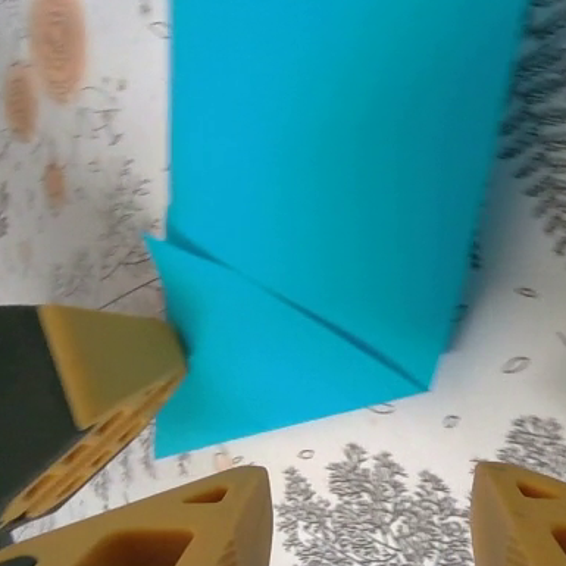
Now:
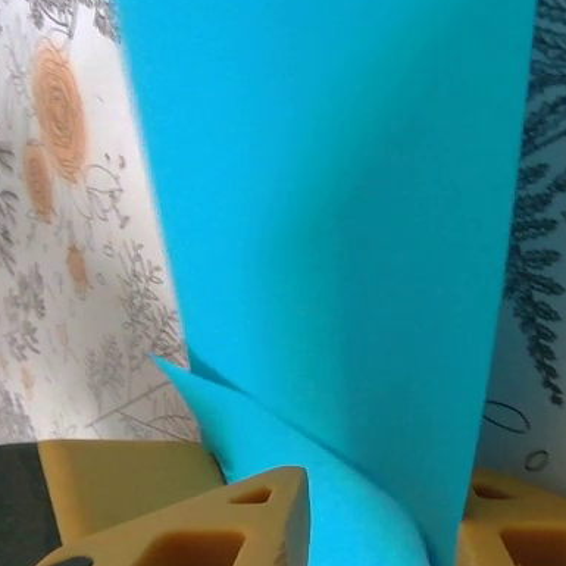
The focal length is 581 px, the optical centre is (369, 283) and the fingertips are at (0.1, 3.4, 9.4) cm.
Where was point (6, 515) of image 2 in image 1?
[15, 364]
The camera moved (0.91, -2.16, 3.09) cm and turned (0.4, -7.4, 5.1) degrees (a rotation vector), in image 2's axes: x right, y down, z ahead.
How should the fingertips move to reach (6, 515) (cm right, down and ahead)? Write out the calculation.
Same point in image 1: (15, 364)
Lens distortion: small
Corrected for the turn = (15, 364) rotated by (-0.4, 7.4, -5.1) degrees = (118, 389)
Disparity in y = 389 - 515 = -126 px
Pixels from centre = 389 - 283 = 106 px
Depth = (focal length · move down - pixels from centre · move ahead) / disparity = (581 · (-2.16) - 106 · 3.09) / (-126) = (-1254.96 - 327.54) / (-126) = -1582.5 / (-126) = 12.6 cm
Right of the camera = (x - centre x) · depth / focal length = (6 - 369) · 12.6 / 581 = -7.9 cm
Down from the camera = (y - centre y) · depth / focal length = (515 - 283) · 12.6 / 581 = 5.0 cm
Offset = (right, down, depth) - fingertips = (-7.9, 5.0, 12.6) - (0.1, 3.4, 9.4) = (-8.0, 1.6, 3.2) cm
If I closed now, would that point be between the fingertips? no
